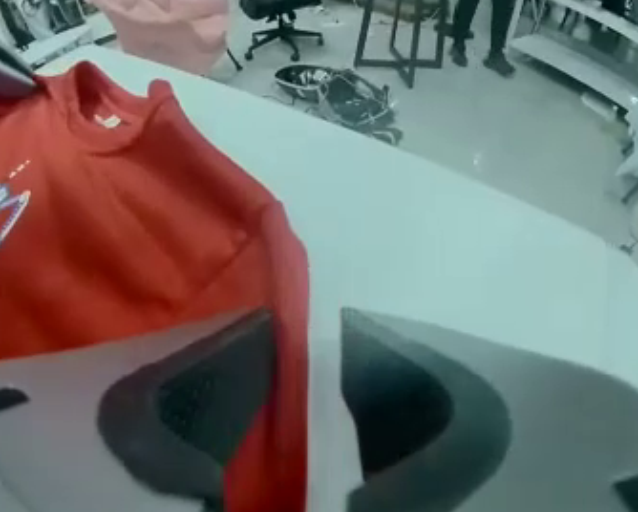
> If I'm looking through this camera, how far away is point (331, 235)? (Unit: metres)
0.156 metres from the camera.
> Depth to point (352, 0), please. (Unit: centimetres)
It's about 255.6 centimetres away.
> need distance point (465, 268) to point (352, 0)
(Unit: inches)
It comes to 152.5 inches.
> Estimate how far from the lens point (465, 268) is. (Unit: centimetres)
It's about 14.4 centimetres away.
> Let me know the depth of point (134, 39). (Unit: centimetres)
About 106.6 centimetres from the camera.
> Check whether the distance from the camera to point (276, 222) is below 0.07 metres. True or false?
false
